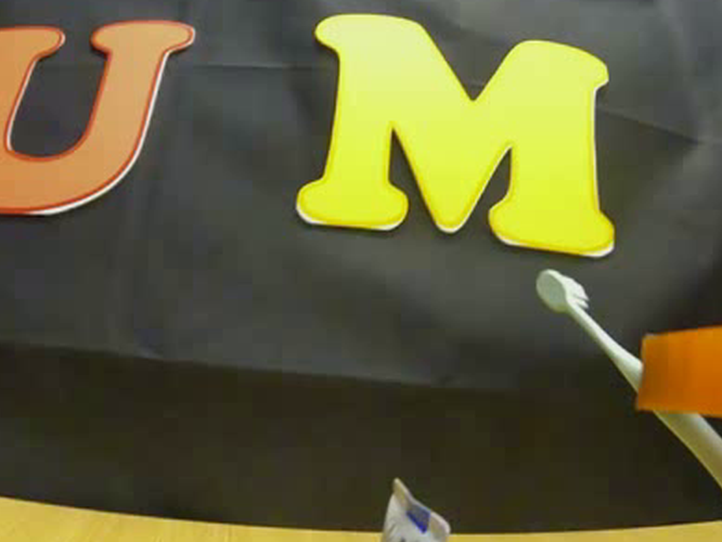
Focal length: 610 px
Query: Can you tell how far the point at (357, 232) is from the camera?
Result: 0.579 m.
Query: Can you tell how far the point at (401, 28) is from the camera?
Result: 0.635 m.
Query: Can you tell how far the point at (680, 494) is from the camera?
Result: 0.621 m.
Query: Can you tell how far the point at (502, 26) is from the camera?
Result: 0.659 m.
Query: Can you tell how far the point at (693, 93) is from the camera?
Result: 0.701 m.
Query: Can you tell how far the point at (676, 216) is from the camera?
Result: 0.642 m.
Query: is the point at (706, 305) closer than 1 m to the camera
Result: Yep.
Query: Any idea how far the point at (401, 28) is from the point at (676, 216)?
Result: 0.397 m.
